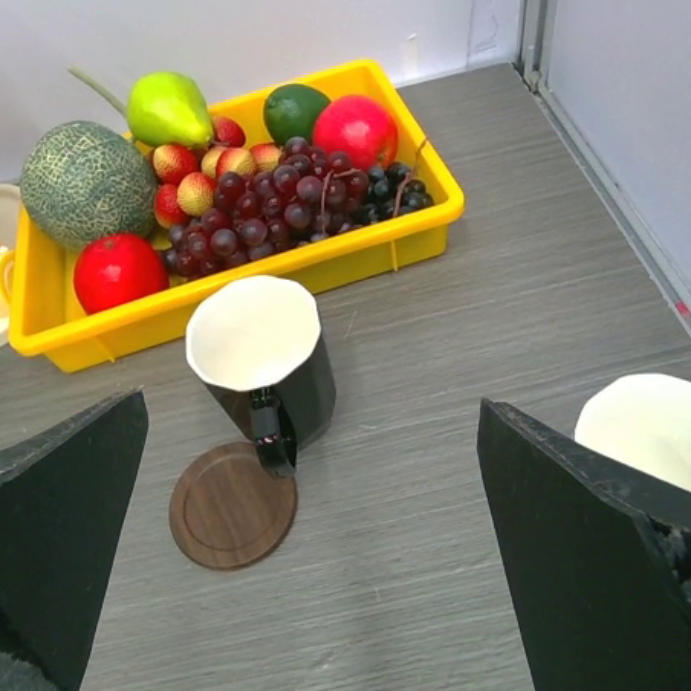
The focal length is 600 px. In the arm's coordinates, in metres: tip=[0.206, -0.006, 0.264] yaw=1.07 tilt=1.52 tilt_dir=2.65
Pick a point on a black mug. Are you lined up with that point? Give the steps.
Black mug: at (253, 340)
Where the gripper would land if lowered vertically: (401, 628)
Error right in the picture ≈ -0.071 m
Error up in the picture ≈ 0.148 m
Picture right, in the arm's axes = (cos(yaw), sin(yaw)) = (cos(1.07), sin(1.07)) = (0.480, 0.877)
Picture up, in the arm's axes = (-sin(yaw), cos(yaw)) = (-0.877, 0.480)
Move = error right × picture right + error up × picture up = -0.071 × (0.480, 0.877) + 0.148 × (-0.877, 0.480) = (-0.164, 0.009) m
Goal = tip + move = (0.206, -0.006) + (-0.164, 0.009) = (0.042, 0.003) m
Distance to move = √((-0.164)² + 0.009²) = 0.164 m
Lined up (within 0.02 m)? 0.164 ≥ 0.02, so no
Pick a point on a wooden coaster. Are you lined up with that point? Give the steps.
Wooden coaster: at (233, 512)
Where the gripper would land if lowered vertically: (401, 628)
Error right in the picture ≈ -0.107 m
Error up in the picture ≈ 0.075 m
Picture right, in the arm's axes = (cos(yaw), sin(yaw)) = (cos(1.07), sin(1.07)) = (0.480, 0.877)
Picture up, in the arm's axes = (-sin(yaw), cos(yaw)) = (-0.877, 0.480)
Move = error right × picture right + error up × picture up = -0.107 × (0.480, 0.877) + 0.075 × (-0.877, 0.480) = (-0.117, -0.058) m
Goal = tip + move = (0.206, -0.006) + (-0.117, -0.058) = (0.089, -0.064) m
Distance to move = √((-0.117)² + (-0.058)²) = 0.131 m
Lined up (within 0.02 m)? 0.131 ≥ 0.02, so no
